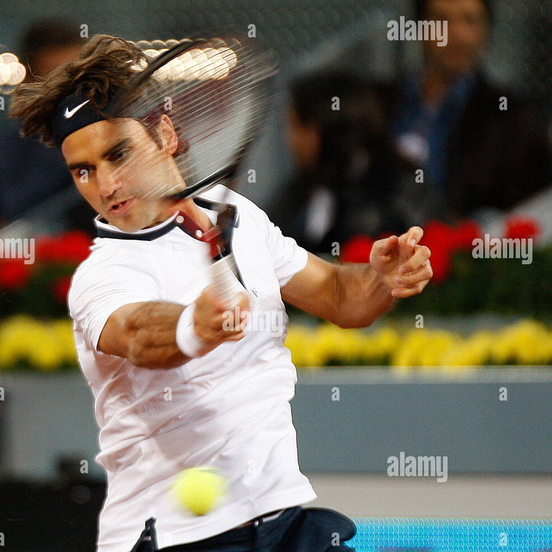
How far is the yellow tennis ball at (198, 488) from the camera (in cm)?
278.5
